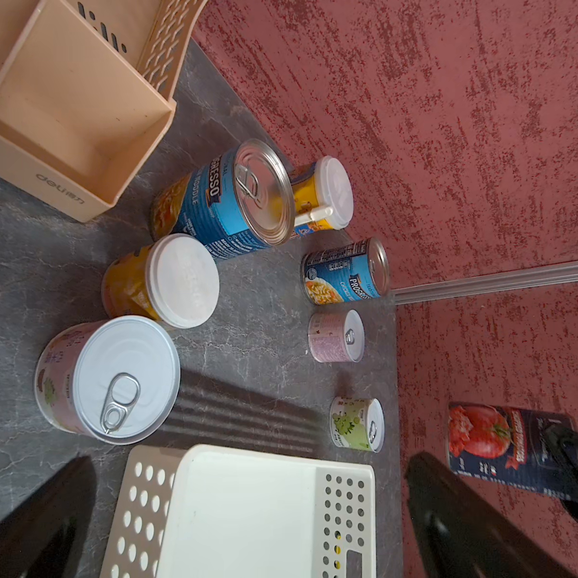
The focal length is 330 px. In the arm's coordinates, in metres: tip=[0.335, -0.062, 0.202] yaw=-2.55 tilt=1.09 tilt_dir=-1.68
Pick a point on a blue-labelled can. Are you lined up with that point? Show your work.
Blue-labelled can: at (346, 273)
Where the gripper would land if it went straight down: (21, 424)
Offset right in the image ≈ 0.360 m
Offset up in the image ≈ 0.169 m
Image right, in the arm's axes = (cos(yaw), sin(yaw)) = (cos(-2.55), sin(-2.55)) = (-0.830, -0.558)
Image up, in the arm's axes = (-sin(yaw), cos(yaw)) = (0.558, -0.830)
Move = offset right × image right + offset up × image up = 0.360 × (-0.830, -0.558) + 0.169 × (0.558, -0.830) = (-0.204, -0.341) m
Target = tip + move = (0.335, -0.062) + (-0.204, -0.341) = (0.131, -0.403) m
Distance to move = √((-0.204)² + (-0.341)²) = 0.397 m
Lined up (within 0.02 m)? 0.397 ≥ 0.02, so no
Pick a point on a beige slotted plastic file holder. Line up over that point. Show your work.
Beige slotted plastic file holder: at (252, 514)
Where the gripper would land if it went straight down: (21, 424)
Offset right in the image ≈ 0.238 m
Offset up in the image ≈ -0.107 m
Image right, in the arm's axes = (cos(yaw), sin(yaw)) = (cos(-2.55), sin(-2.55)) = (-0.830, -0.558)
Image up, in the arm's axes = (-sin(yaw), cos(yaw)) = (0.558, -0.830)
Move = offset right × image right + offset up × image up = 0.238 × (-0.830, -0.558) + (-0.107) × (0.558, -0.830) = (-0.257, -0.044) m
Target = tip + move = (0.335, -0.062) + (-0.257, -0.044) = (0.078, -0.106) m
Distance to move = √((-0.257)² + (-0.044)²) = 0.261 m
Lined up before moving (within 0.02 m)? 0.261 ≥ 0.02, so no
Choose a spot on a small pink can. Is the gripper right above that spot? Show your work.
Small pink can: at (336, 330)
Where the gripper would land if it went straight down: (21, 424)
Offset right in the image ≈ 0.378 m
Offset up in the image ≈ 0.096 m
Image right, in the arm's axes = (cos(yaw), sin(yaw)) = (cos(-2.55), sin(-2.55)) = (-0.830, -0.558)
Image up, in the arm's axes = (-sin(yaw), cos(yaw)) = (0.558, -0.830)
Move = offset right × image right + offset up × image up = 0.378 × (-0.830, -0.558) + 0.096 × (0.558, -0.830) = (-0.260, -0.291) m
Target = tip + move = (0.335, -0.062) + (-0.260, -0.291) = (0.075, -0.353) m
Distance to move = √((-0.260)² + (-0.291)²) = 0.390 m
Lined up (within 0.02 m)? 0.390 ≥ 0.02, so no
